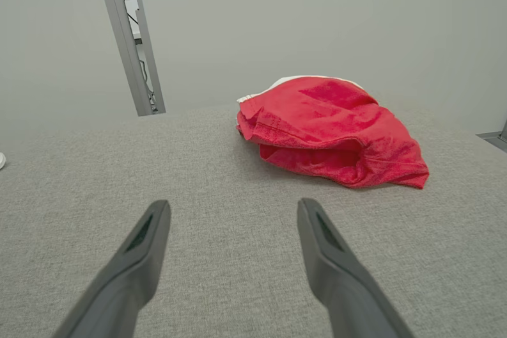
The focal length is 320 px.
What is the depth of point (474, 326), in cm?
16.8
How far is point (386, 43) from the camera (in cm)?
72.9
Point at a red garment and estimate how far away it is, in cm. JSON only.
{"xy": [327, 135], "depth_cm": 27.1}
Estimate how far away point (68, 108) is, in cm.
72.5
